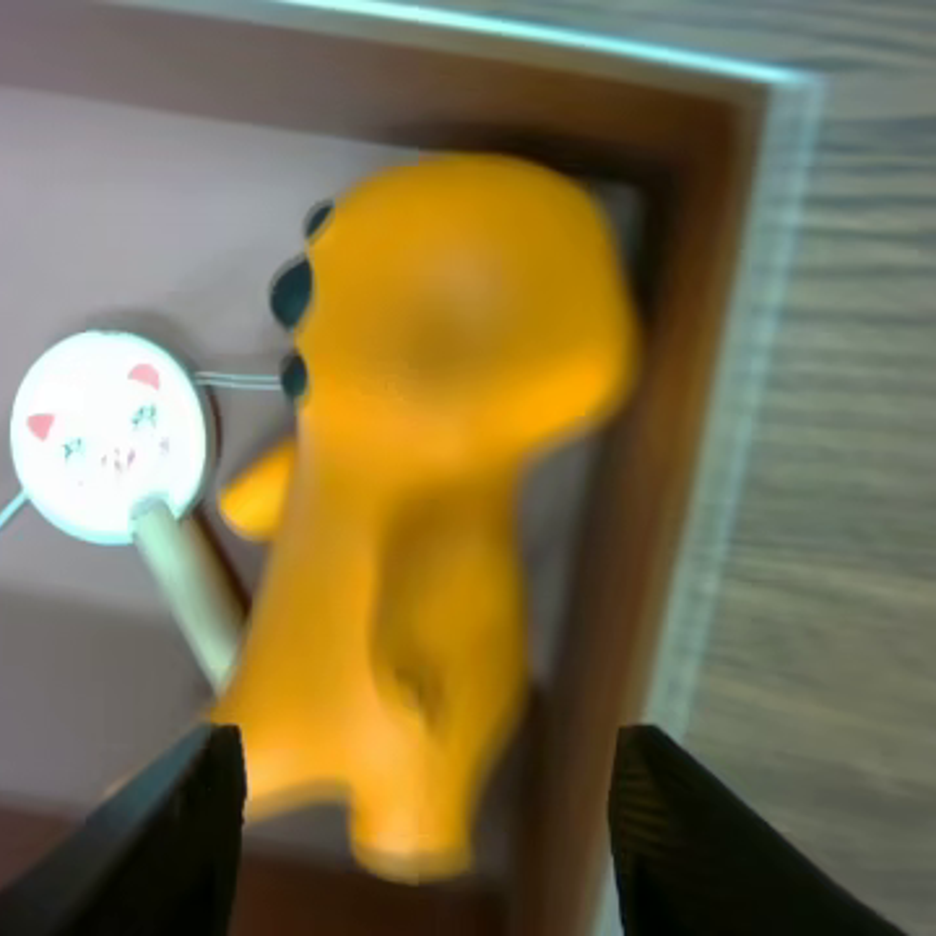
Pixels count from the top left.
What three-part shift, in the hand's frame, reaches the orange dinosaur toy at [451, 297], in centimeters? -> right by 0.7 centimetres, up by 3.6 centimetres, forward by 7.4 centimetres
